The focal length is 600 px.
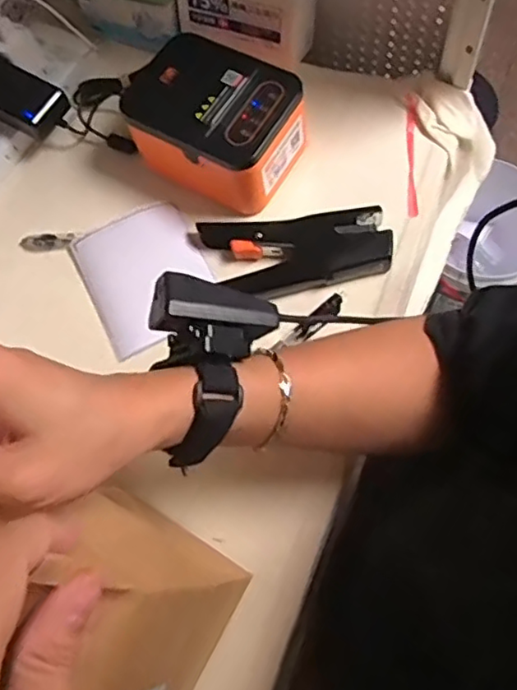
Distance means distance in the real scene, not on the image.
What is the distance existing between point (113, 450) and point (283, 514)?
0.234 meters

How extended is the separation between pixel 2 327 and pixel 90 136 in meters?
0.205

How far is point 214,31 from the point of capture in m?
0.597

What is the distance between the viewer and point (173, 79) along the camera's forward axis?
52.0cm

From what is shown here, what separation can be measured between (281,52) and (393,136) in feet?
0.481

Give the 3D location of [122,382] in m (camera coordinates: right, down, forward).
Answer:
(-0.066, 0.017, 0.309)

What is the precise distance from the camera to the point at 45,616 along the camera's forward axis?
22.8cm

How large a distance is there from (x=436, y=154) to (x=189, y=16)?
29.4 cm

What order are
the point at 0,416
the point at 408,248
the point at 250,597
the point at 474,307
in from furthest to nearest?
the point at 408,248 → the point at 250,597 → the point at 474,307 → the point at 0,416

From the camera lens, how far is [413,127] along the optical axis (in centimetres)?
57.2

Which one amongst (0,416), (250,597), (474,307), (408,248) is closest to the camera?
(0,416)

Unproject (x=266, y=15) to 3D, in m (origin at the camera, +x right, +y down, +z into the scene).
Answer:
(0.008, -0.328, 0.561)

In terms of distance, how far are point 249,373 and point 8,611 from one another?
0.176 meters

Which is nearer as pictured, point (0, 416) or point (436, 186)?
point (0, 416)

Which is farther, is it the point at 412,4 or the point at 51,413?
the point at 412,4

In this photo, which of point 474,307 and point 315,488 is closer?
point 474,307

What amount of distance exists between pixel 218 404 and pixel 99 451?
6.6 centimetres

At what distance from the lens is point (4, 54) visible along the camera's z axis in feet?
1.864

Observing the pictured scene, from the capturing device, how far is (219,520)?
1.608ft

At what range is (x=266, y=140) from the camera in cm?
49.8

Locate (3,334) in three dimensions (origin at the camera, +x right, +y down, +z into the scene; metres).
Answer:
(-0.223, -0.013, 0.557)

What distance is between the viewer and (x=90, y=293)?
1.816ft

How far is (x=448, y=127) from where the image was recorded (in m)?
0.564
